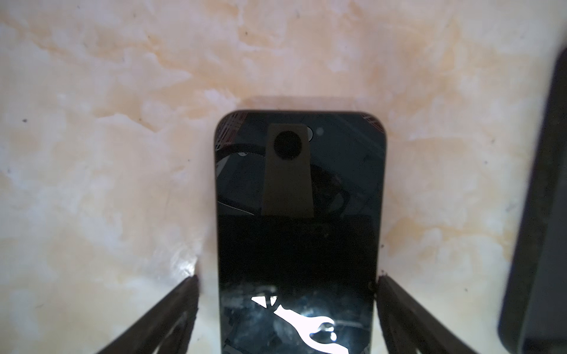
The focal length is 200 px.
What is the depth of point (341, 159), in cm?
8.6
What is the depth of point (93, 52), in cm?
8.5
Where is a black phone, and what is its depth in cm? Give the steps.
Position in the image: (300, 183)
Opposite edges: (218, 232), (378, 232)
Span in the image = 378 - 218 = 160 px
Physical span ≈ 7.2 cm
Distance from the camera = focal length * physical span / span in the image = 200 * 7.2 / 160 = 9.0 cm
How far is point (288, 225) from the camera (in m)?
0.089
